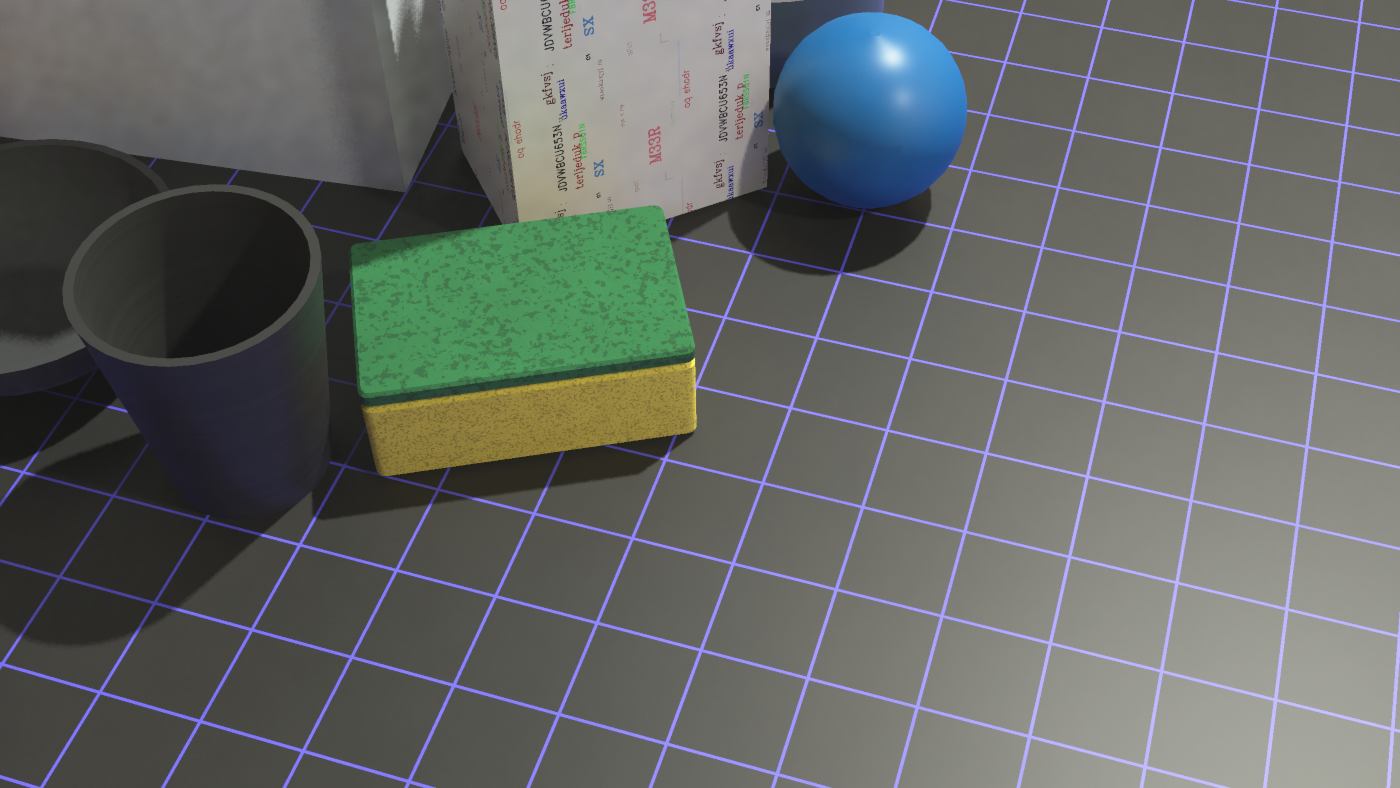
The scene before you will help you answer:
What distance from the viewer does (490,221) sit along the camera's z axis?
2.096 ft

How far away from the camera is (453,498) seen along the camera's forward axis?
558 millimetres

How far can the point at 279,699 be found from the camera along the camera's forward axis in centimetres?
51.2

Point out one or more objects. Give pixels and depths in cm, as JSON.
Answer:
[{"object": "sponge", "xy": [521, 340], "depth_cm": 54.6}, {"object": "ball", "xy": [870, 110], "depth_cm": 59.1}]

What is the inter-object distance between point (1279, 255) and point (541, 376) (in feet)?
0.873

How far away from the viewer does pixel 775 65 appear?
67.7cm

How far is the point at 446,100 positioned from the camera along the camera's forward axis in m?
0.681

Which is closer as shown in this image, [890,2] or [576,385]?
[576,385]

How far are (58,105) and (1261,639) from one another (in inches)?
17.86

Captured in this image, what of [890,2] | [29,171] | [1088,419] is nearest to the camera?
[1088,419]

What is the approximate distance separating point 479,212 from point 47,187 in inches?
5.90

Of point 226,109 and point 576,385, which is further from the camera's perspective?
point 226,109

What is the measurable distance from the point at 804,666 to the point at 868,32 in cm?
21.7

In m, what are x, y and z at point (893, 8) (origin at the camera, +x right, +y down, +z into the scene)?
(0.077, -0.154, 0.716)

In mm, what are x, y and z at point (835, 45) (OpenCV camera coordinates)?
(45, -116, 599)

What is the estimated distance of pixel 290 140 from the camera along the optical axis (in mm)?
642

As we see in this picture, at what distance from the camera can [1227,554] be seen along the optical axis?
54.1cm

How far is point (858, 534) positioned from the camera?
0.547 meters
